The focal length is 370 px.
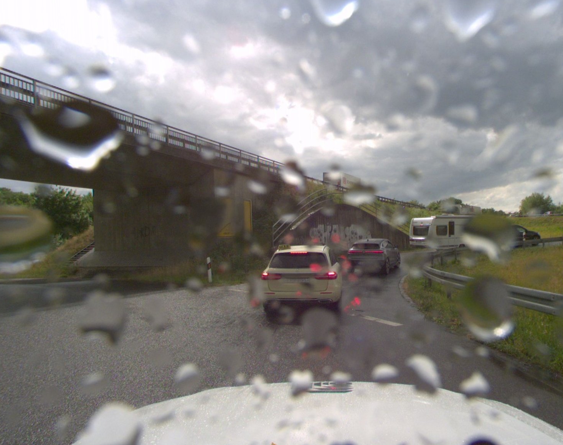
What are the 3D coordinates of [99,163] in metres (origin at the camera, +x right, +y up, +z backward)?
(-8.53, 2.73, -18.83)

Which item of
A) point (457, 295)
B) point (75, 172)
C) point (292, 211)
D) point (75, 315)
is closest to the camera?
point (75, 315)

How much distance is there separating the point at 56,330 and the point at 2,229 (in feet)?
218

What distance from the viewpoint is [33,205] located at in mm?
72854

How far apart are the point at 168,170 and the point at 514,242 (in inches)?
866

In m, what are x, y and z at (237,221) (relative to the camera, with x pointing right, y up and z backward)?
(-2.06, 0.01, -18.51)

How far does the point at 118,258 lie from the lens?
26727 mm

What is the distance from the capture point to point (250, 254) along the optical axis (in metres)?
21.8

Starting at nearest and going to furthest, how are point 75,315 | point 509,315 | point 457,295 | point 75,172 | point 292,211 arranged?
point 509,315, point 75,315, point 457,295, point 75,172, point 292,211

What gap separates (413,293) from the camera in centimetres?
982

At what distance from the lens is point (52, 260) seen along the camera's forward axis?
28337mm

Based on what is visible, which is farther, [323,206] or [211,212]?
[323,206]

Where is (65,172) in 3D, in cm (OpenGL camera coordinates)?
(-1082, 247, -2026)

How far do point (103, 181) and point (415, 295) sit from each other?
20217 millimetres

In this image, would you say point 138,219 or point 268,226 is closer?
point 268,226

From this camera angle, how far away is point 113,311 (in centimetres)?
885

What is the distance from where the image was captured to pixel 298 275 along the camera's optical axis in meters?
7.76

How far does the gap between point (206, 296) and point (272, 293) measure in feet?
13.2

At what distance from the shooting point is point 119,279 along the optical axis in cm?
2026

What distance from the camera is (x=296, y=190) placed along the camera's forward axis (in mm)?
28782

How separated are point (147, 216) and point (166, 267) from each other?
23.0 feet

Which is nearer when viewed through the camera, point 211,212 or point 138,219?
point 211,212

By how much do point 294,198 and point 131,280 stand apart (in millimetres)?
12345
